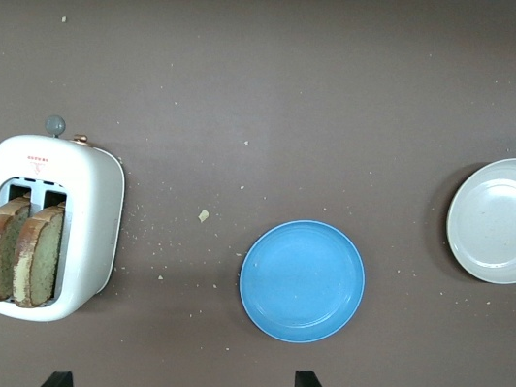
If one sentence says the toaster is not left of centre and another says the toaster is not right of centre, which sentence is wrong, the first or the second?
the first
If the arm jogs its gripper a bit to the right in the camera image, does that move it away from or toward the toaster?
away from
